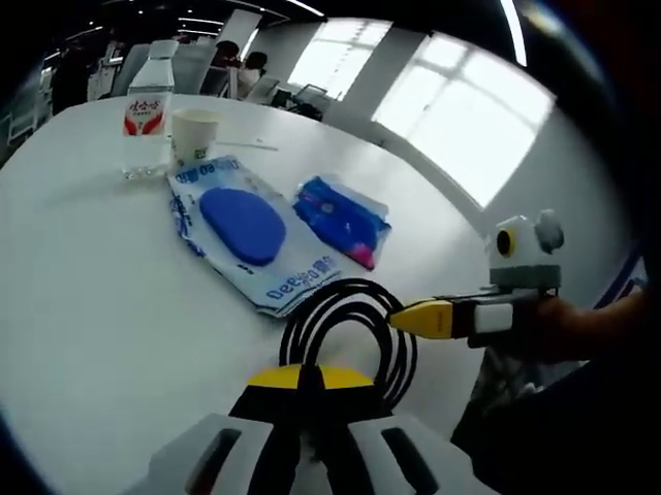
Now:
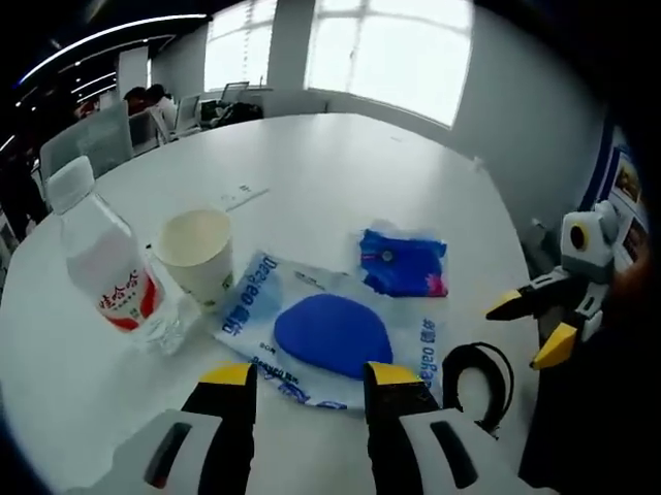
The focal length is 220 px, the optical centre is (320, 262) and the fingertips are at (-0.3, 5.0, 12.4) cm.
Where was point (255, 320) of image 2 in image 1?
[198, 184]
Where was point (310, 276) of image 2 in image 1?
[254, 184]
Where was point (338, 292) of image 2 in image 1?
[267, 200]
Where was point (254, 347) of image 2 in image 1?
[184, 194]
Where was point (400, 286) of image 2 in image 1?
[323, 228]
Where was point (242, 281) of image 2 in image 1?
[208, 160]
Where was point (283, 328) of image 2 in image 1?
[210, 194]
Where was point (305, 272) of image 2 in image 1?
[252, 180]
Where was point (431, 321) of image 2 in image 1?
[333, 260]
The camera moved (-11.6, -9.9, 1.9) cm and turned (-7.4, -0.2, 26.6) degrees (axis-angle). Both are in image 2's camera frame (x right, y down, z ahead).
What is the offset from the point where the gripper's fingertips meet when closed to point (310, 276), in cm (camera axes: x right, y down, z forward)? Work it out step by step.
In image 1: (254, 184)
Lens distortion: too large to triangulate
Depth ~ 23.1 cm
Right of the camera = (x - centre x) * depth / focal length = (310 - 320) * 23.1 / 220 = -1.1 cm
Down from the camera = (y - centre y) * depth / focal length = (276 - 262) * 23.1 / 220 = 1.5 cm
Offset = (right, down, depth) - fingertips = (-1.1, 1.5, 23.1) - (-0.3, 5.0, 12.4) = (-0.8, -3.5, 10.7) cm
Would closing now pinch that exact spot? no
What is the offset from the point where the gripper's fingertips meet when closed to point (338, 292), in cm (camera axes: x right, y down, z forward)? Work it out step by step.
In image 1: (267, 200)
Lens distortion: small
Corrected for the turn = (267, 200) rotated by (7.4, 0.2, -26.6) degrees = (236, 201)
Disparity in x = 236 - 338 = -102 px
Pixels from centre = 236 - 320 = -84 px
Depth = (focal length * move right - pixels from centre * move ahead) / disparity = (220 * (-11.6) - (-84) * 1.9) / (-102) = (-2552 - (-159.6)) / (-102) = -2392.4 / (-102) = 23.5 cm
Right of the camera = (x - centre x) * depth / focal length = (338 - 320) * 23.5 / 220 = 1.9 cm
Down from the camera = (y - centre y) * depth / focal length = (292 - 262) * 23.5 / 220 = 3.2 cm
Offset = (right, down, depth) - fingertips = (1.9, 3.2, 23.5) - (-0.3, 5.0, 12.4) = (2.2, -1.8, 11.1) cm
Would closing now pinch that exact spot? no
